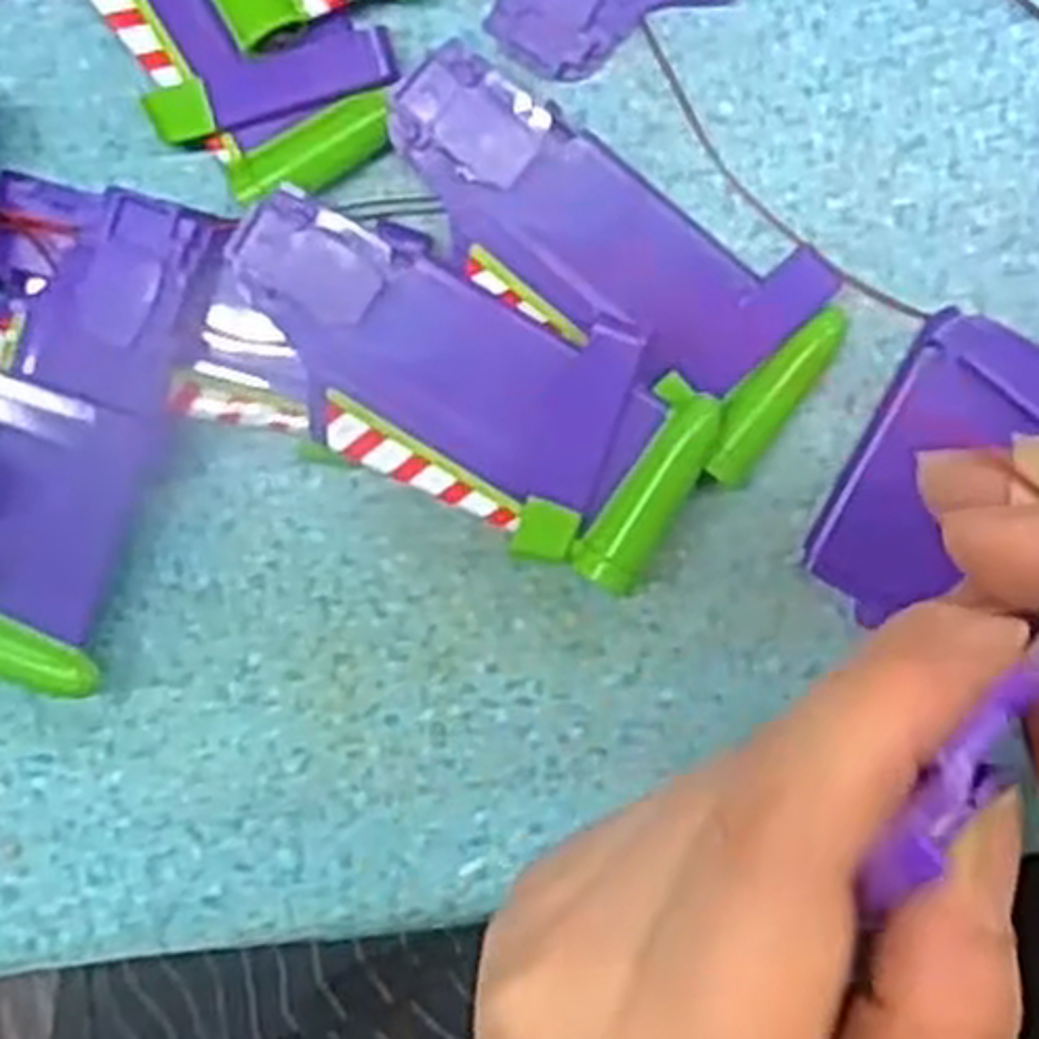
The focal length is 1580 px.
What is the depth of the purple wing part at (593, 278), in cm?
28.6
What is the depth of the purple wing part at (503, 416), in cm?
28.4
